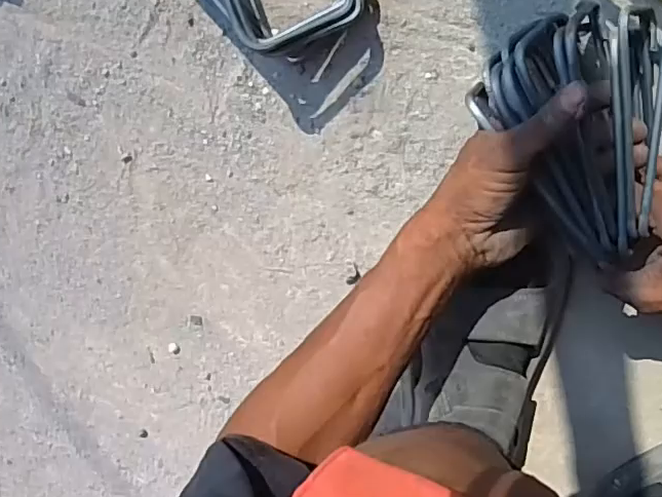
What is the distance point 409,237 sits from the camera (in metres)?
0.348

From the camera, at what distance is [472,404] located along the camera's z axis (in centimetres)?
41.4

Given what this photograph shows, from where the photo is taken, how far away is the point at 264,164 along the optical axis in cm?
46.8

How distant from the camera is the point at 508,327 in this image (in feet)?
1.337

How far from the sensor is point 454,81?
412mm

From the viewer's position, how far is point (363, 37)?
414 millimetres

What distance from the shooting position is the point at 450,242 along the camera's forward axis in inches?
13.59
